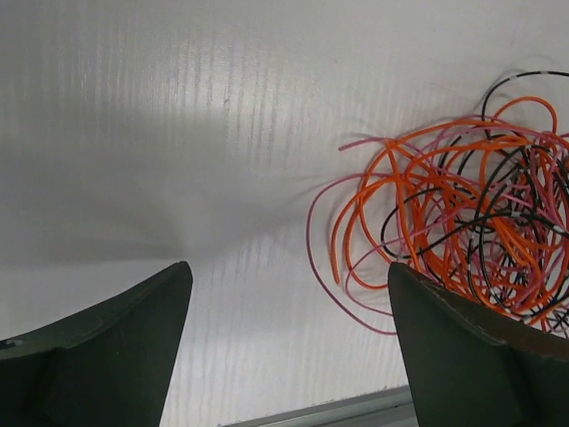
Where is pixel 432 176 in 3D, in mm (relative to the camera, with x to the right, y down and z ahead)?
(69, -17, 182)

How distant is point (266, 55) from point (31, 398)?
0.124 m

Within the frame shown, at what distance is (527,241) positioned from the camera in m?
0.187

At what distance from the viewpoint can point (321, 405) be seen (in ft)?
0.692

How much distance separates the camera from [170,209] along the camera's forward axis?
0.484 ft

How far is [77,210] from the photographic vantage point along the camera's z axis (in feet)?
0.444

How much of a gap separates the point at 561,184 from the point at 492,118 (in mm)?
49

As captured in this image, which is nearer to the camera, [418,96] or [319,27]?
[319,27]

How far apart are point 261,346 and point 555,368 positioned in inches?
5.66

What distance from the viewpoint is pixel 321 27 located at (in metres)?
0.148

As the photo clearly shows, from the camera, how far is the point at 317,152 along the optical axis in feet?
0.534

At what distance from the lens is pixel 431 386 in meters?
0.103

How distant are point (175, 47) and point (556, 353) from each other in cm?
13.2

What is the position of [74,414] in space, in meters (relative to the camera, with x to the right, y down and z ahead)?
(-0.039, 0.037, 0.071)

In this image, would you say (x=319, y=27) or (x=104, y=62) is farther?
(x=319, y=27)

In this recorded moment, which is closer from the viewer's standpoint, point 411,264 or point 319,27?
point 319,27

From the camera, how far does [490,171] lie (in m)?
0.198
